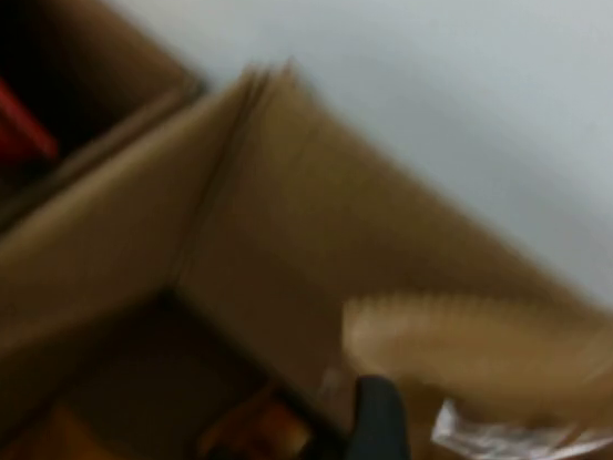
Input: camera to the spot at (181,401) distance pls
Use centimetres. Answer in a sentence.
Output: Its depth is about 34.9 centimeters.
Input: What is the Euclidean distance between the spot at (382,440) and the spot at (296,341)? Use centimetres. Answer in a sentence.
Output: It comes to 26.1 centimeters.
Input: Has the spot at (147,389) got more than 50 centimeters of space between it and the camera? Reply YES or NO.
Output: NO
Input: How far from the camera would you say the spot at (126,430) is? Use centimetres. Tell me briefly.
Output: Around 33.2 centimeters.
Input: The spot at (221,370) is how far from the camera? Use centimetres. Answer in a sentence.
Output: It's roughly 36.6 centimeters from the lens.
